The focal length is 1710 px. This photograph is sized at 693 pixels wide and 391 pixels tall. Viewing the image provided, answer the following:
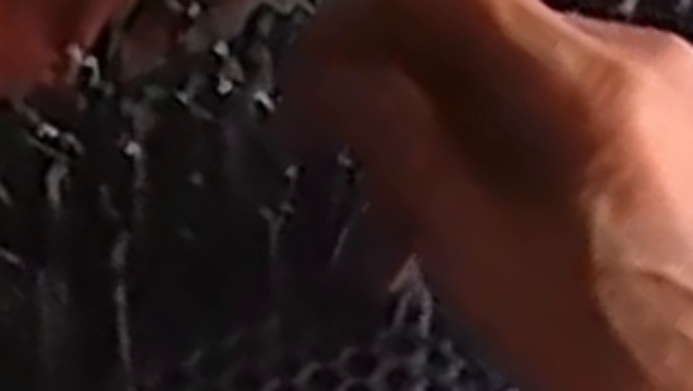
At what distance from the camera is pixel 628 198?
334 mm

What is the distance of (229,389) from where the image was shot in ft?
1.44

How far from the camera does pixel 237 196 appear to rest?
17.51 inches

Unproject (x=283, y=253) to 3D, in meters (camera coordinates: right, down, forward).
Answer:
(-0.016, 0.015, 0.453)

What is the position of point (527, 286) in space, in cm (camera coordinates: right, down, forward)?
(3.6, 1.8, 35.4)

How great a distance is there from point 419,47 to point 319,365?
124 mm

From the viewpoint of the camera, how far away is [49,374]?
43.6cm

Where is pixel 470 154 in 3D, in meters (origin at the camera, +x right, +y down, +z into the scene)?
(0.025, -0.008, 0.359)

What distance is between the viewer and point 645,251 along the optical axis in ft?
1.10

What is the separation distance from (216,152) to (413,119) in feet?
0.30

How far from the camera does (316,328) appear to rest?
45.8 cm

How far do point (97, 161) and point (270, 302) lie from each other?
6.1 centimetres

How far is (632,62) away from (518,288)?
5.2cm

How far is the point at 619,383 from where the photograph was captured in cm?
34.3

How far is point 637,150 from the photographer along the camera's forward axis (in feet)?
1.09

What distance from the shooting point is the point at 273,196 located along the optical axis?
44.7 centimetres
